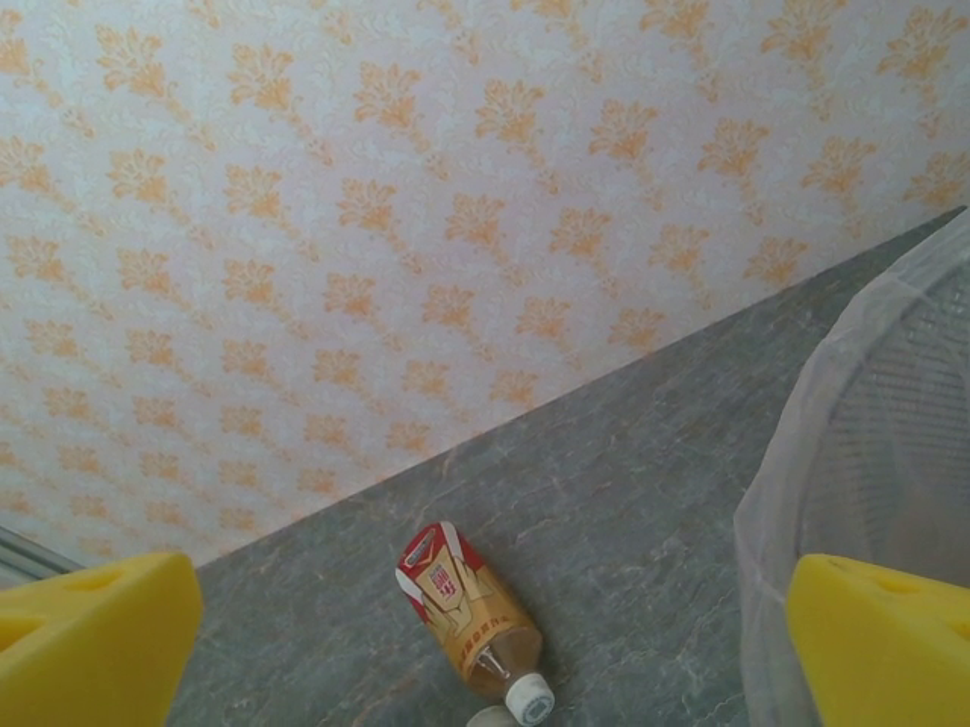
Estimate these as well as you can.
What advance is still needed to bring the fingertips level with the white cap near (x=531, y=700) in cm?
18.6
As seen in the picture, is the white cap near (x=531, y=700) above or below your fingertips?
below
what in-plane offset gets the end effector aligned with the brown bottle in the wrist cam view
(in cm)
0.3 left, then 29.1 down
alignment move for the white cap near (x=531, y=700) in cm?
2.6 right, then 30.6 down
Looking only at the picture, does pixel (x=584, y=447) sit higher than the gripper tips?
yes
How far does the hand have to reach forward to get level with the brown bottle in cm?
22.5
